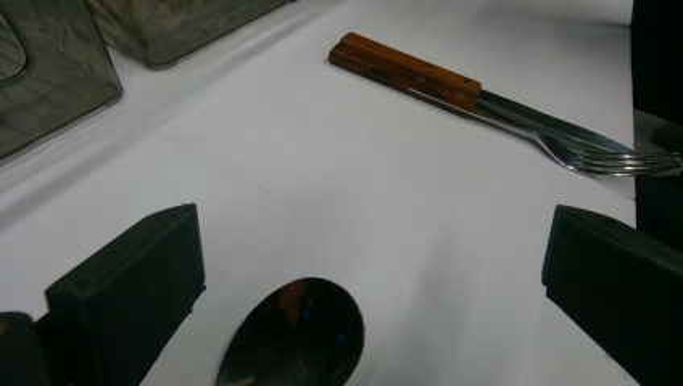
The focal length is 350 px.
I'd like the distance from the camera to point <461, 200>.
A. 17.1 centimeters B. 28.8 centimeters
A.
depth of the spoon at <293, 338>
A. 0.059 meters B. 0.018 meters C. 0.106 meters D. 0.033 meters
C.
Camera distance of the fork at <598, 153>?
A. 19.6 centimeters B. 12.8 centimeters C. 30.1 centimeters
A.
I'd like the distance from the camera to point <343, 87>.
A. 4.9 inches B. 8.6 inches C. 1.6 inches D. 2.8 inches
B.
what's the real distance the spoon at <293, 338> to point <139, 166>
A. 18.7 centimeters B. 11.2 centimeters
B.
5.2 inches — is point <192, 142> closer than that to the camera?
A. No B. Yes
A.
